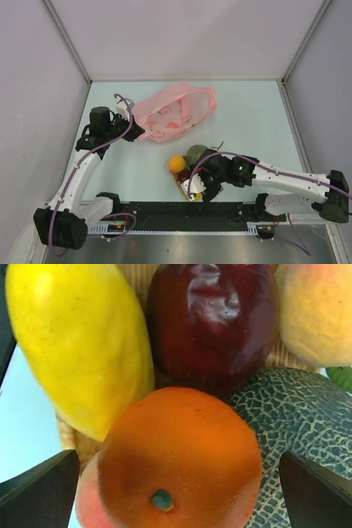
does the camera sit more than 400 mm from point x=105, y=337 Nope
Work out how far point x=83, y=477 is from point x=192, y=519. Use millimeters. No need to be exact. 92
What's the depth of point x=192, y=519 in this frame in millimeters? No need to be exact. 127
Please tell me whether point x=111, y=388 or point x=83, y=477 is farther from the camera. point x=83, y=477
Tell me the distance from the viewpoint to point x=245, y=269. Use millimeters. No need to be exact. 158
